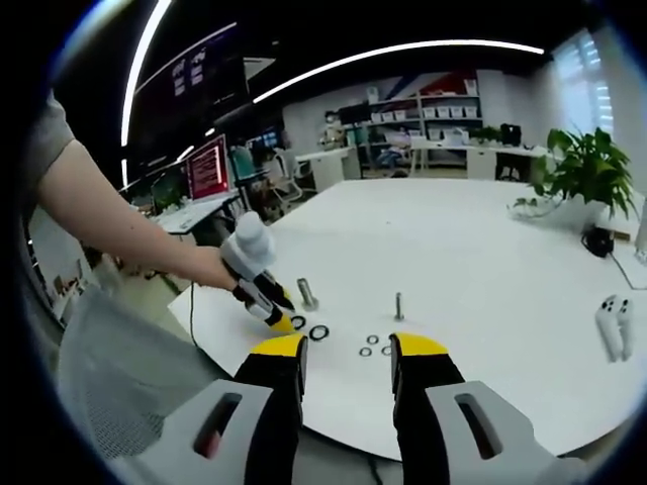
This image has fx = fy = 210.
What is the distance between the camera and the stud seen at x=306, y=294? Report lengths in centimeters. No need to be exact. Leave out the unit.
38
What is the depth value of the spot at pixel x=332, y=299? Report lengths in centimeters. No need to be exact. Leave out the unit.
41
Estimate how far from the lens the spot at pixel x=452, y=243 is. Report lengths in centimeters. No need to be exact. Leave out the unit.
50
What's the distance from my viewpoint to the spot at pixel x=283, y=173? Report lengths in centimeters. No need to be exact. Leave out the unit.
258
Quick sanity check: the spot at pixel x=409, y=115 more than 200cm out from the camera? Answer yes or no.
yes
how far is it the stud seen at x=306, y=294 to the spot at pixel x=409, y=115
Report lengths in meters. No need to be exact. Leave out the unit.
5.89
